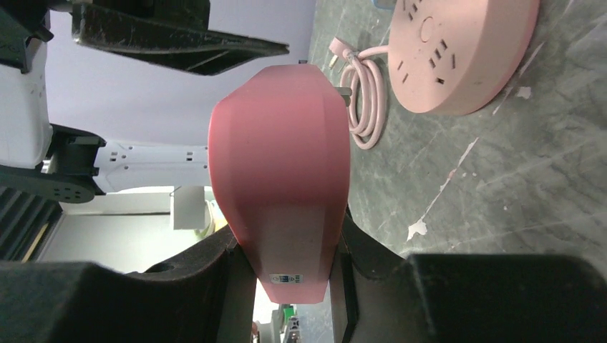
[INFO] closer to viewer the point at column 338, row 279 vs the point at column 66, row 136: The point at column 338, row 279.
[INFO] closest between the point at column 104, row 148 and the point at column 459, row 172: The point at column 459, row 172.
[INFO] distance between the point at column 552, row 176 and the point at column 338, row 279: 115 millimetres.
